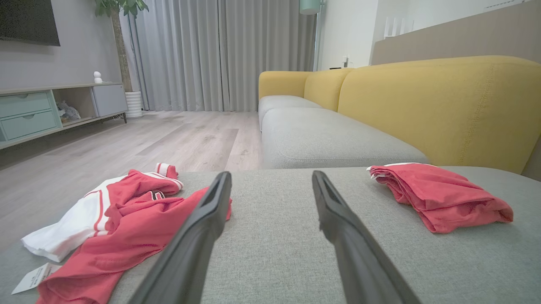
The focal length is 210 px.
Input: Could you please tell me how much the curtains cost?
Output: I'm sorry, but the price of the curtains can't be told from a photo.
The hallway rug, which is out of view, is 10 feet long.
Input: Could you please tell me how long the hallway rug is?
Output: 10 feet
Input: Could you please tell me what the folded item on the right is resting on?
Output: A grey upholstered surface
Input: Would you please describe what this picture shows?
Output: Two gripper fingers reach over a grey upholstered surface with red and white fabric items on it, in a living room with a yellow and grey sofa, a cabinet, a plant and grey curtains.
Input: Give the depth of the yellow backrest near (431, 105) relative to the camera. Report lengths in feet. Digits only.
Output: 2.5
